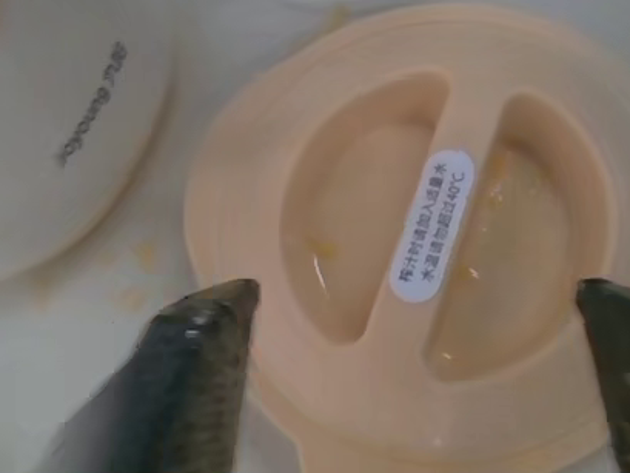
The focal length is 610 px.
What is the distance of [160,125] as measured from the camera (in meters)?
0.207

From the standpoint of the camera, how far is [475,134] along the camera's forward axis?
0.150 m

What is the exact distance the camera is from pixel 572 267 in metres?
0.153

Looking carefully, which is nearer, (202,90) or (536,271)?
(536,271)

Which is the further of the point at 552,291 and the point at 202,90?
the point at 202,90

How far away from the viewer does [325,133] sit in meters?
0.170

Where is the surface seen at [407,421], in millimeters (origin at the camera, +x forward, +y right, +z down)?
(138, 21, 42)

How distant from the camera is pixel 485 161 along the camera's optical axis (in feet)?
0.482

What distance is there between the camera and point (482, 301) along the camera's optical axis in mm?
160

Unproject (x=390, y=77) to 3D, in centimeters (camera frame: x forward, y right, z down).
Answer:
(16.6, 2.0, -4.3)

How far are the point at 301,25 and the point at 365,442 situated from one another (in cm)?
13.4

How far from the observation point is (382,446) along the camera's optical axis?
0.139 metres

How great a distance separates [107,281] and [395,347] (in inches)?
3.95

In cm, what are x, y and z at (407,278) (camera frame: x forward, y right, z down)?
(14.1, 2.1, 1.0)

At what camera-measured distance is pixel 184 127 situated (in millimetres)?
203

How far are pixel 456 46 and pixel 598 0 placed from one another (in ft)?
0.167

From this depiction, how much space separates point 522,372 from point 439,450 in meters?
0.026

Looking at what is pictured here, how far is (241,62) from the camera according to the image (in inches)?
8.03

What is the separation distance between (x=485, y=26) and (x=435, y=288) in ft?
0.255

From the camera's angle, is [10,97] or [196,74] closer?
[10,97]

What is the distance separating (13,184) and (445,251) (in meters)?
0.121
